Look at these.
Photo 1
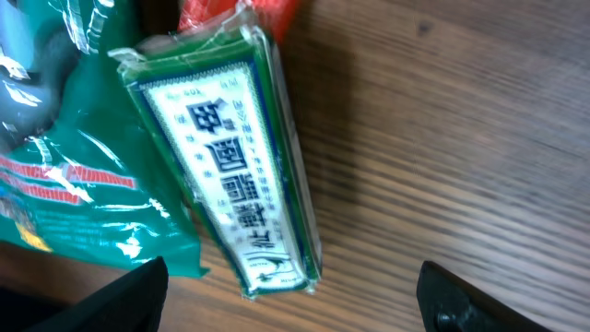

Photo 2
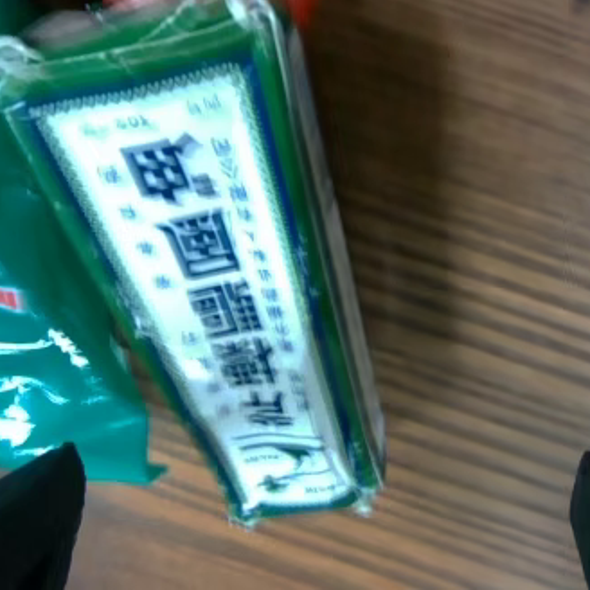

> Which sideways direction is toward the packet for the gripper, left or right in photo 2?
Left.
